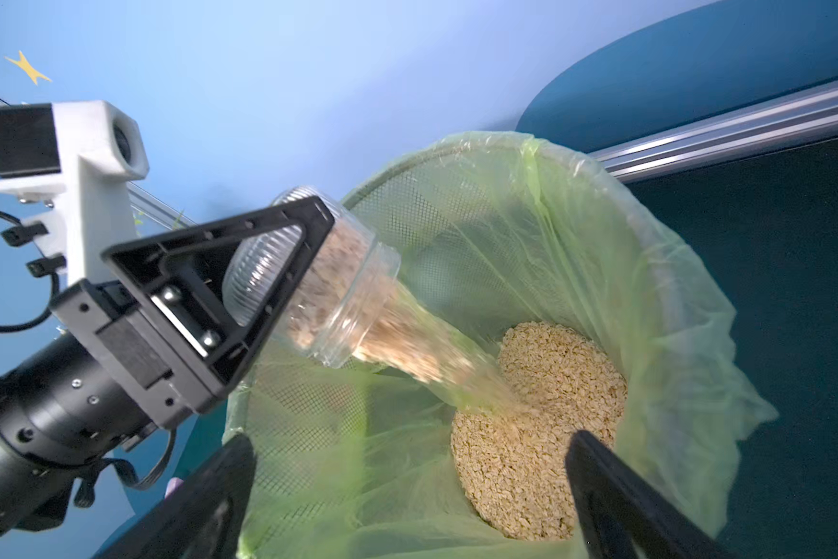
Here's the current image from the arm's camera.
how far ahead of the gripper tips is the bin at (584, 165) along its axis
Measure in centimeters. about 10.5 centimeters
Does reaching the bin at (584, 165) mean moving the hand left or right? right
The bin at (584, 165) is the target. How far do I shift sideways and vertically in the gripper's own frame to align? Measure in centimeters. right 9.0 centimeters and up 5.9 centimeters
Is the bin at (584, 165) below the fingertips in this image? no
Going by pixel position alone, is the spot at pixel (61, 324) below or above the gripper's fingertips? above
